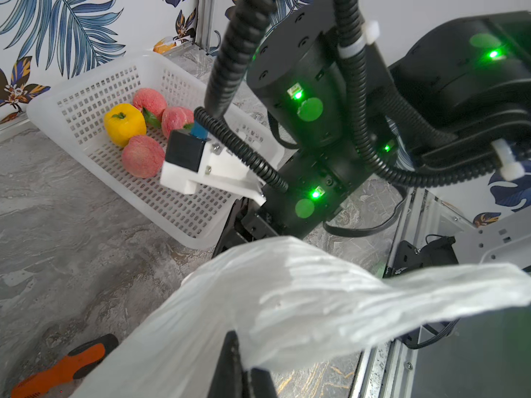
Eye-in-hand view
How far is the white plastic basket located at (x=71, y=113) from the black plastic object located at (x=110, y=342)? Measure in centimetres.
34.2 centimeters
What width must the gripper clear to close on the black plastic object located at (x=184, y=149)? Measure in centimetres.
2.8 centimeters
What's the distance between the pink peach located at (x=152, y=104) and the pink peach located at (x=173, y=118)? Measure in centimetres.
5.4 centimeters
